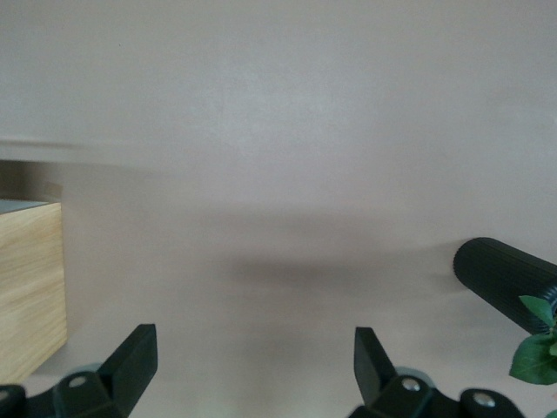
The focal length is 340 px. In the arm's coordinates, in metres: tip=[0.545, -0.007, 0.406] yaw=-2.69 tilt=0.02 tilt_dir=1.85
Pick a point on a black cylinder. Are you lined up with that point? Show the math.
Black cylinder: pixel (496, 270)
Where the gripper would land: (272, 212)
Gap right in the image ≈ 0.318 m
Gap up in the image ≈ -0.073 m
Image right, in the arm's axes = (cos(yaw), sin(yaw)) = (cos(-2.69), sin(-2.69)) = (-0.900, -0.436)
Image up, in the arm's axes = (-sin(yaw), cos(yaw)) = (0.436, -0.900)
Move = gap right × image right + gap up × image up = 0.318 × (-0.900, -0.436) + (-0.073) × (0.436, -0.900) = (-0.318, -0.073) m
Target = tip + move = (0.545, -0.007) + (-0.318, -0.073) = (0.227, -0.080) m
Distance to move = √((-0.318)² + (-0.073)²) = 0.326 m
Lined up (within 0.02 m)? 0.326 ≥ 0.02, so no
